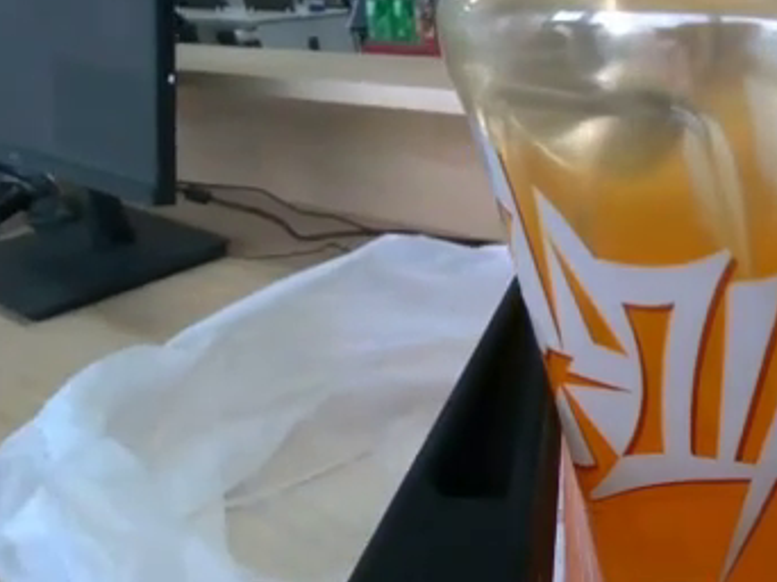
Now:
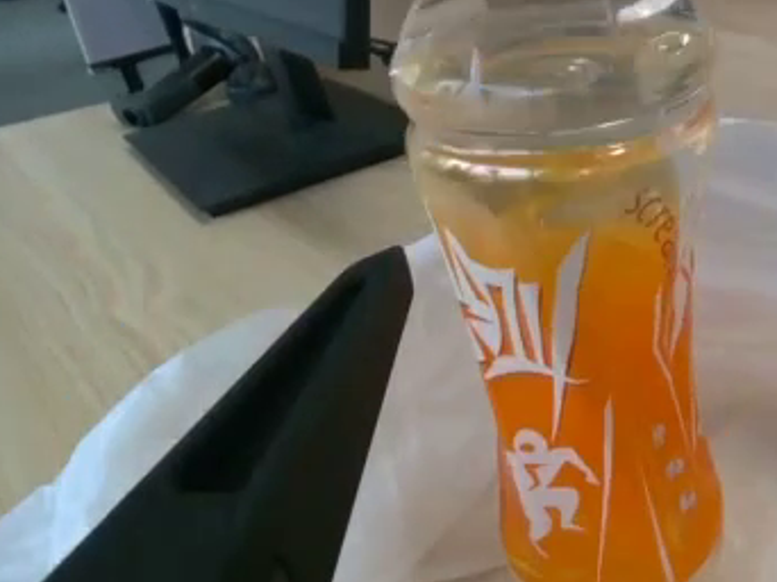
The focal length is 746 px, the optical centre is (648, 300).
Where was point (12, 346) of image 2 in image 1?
out of view
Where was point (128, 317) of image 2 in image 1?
out of view
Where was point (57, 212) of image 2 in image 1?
out of view
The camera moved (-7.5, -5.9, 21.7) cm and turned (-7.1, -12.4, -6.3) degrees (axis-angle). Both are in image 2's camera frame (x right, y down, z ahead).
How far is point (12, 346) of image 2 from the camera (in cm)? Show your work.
In image 1: out of view, so can't triangulate
Estimated depth ≈ 37.5 cm
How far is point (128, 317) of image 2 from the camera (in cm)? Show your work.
In image 1: out of view, so can't triangulate
Estimated depth ≈ 39.0 cm
